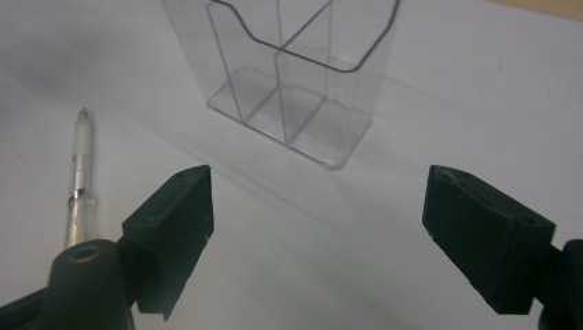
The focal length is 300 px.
1. Farther one, pixel (571, 224) or pixel (90, 110)?
Comparing how far pixel (571, 224) and pixel (90, 110) are from the camera, the farther is pixel (90, 110).
2. From this vantage point, how far off is pixel (228, 62)?
The camera's distance to pixel (228, 62) comes out to 7.0 in.
3. Along the viewing direction, how far away is pixel (371, 151)?
Measured from the camera, pixel (371, 151) is 8.4 in away.
